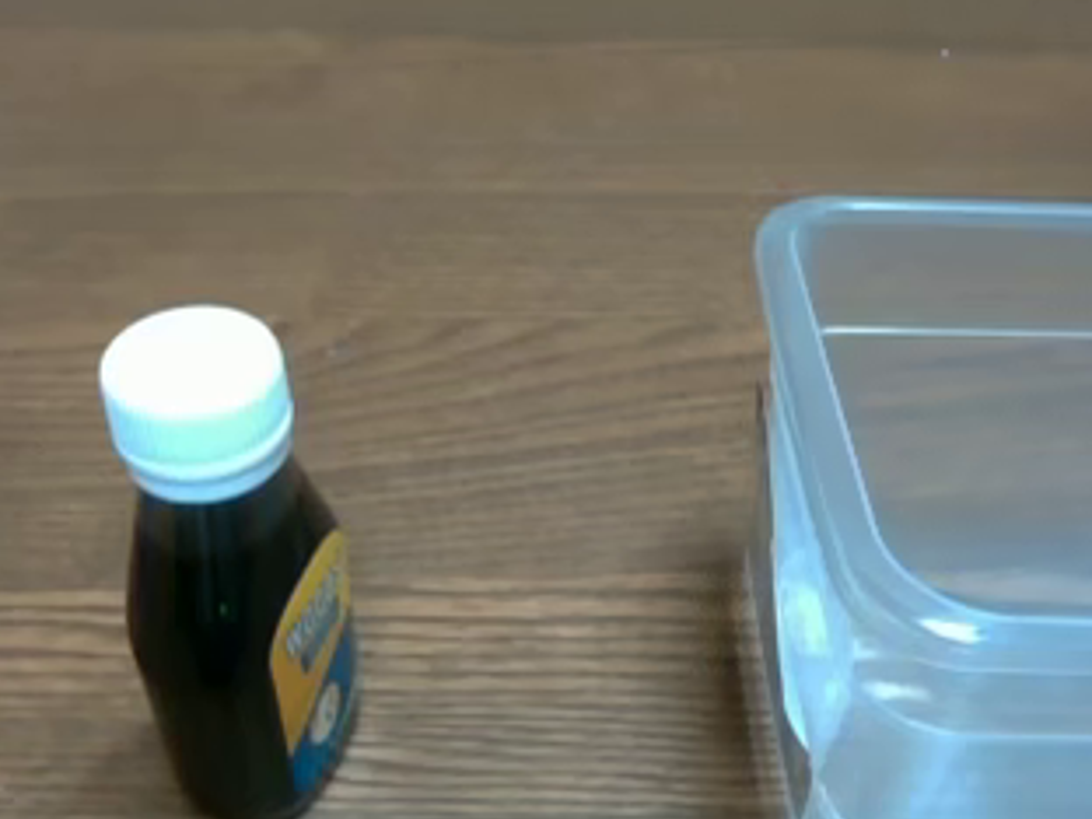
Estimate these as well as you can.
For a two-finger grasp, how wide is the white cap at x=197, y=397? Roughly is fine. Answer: 3 cm.
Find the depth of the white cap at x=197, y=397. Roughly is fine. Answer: 18 cm.
